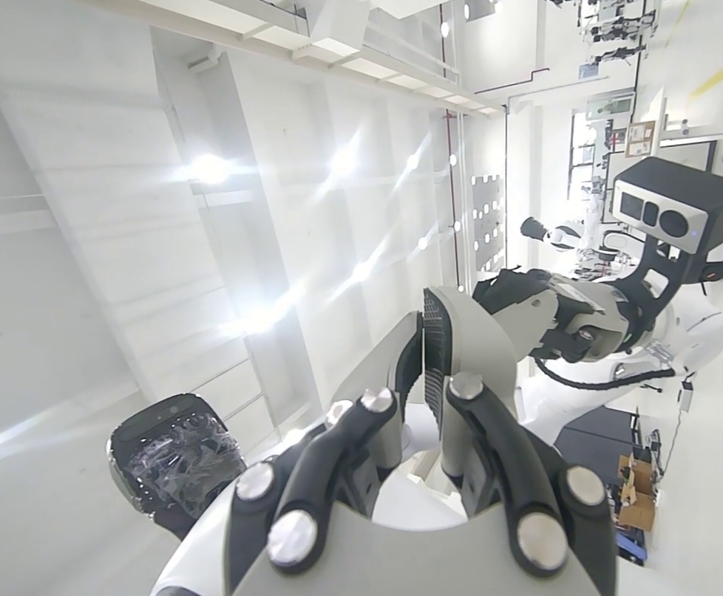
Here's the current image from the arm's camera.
How far into the scene is the surface at (701, 128), counting from the camera?
[a] 1.9 m [b] 2.9 m [c] 0.8 m [d] 1.2 m
=> [a]
Quick one: depth of the surface at (717, 460)?
[a] 1.8 m [b] 3.1 m
=> [a]
Work out how far the surface at (200, 320) is from the camera's viewpoint.
[a] 8.6 m [b] 4.7 m
=> [b]
Please determine how far apart the surface at (375, 179) and the surface at (551, 72) are.
[a] 4.2 m [b] 7.5 m
=> [a]
Depth estimate for the surface at (636, 521), please.
[a] 4.6 m [b] 3.2 m [c] 2.3 m
=> [b]
